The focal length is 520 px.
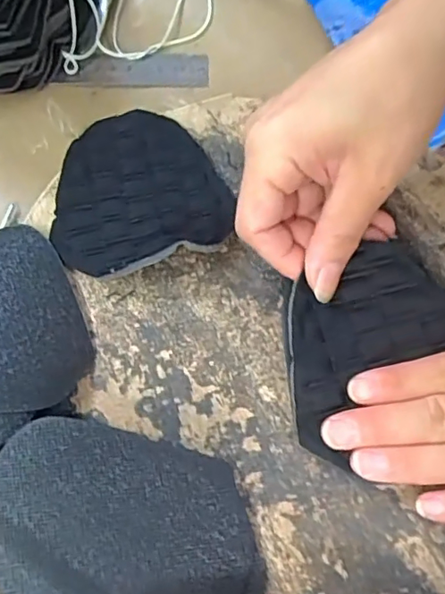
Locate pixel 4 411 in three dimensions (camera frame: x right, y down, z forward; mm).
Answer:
(-90, 48, 198)

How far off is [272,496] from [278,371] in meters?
0.06

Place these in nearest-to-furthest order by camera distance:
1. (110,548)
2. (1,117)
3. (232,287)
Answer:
(110,548), (232,287), (1,117)

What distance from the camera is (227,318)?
253mm

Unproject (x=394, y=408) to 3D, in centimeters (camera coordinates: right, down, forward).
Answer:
(7.0, 4.9, 22.7)

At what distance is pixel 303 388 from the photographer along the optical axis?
0.769ft

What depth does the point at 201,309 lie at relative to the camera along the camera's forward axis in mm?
254

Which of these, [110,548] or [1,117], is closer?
[110,548]

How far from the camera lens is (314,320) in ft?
0.81

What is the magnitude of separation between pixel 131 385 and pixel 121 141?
5.32 inches

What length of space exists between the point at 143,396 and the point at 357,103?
150 mm

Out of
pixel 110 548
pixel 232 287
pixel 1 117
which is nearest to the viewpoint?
pixel 110 548

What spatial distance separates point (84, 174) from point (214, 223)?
75 millimetres

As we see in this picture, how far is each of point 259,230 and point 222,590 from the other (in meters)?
0.15

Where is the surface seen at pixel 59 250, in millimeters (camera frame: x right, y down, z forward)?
(-84, -21, 256)

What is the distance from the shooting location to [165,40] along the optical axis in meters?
0.34

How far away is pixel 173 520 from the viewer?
0.640 feet

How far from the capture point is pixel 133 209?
270 mm

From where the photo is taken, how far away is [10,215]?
0.924 feet

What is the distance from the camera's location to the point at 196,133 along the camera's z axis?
0.30m

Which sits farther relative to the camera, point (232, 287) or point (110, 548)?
point (232, 287)

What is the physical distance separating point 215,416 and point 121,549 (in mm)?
71
